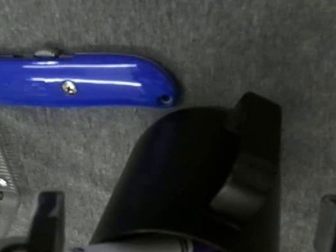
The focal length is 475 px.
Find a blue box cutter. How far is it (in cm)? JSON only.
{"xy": [62, 80], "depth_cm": 26.0}
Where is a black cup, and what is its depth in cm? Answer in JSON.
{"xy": [171, 178], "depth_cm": 20.6}
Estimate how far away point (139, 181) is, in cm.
21.7
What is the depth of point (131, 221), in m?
0.194
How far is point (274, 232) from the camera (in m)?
0.211
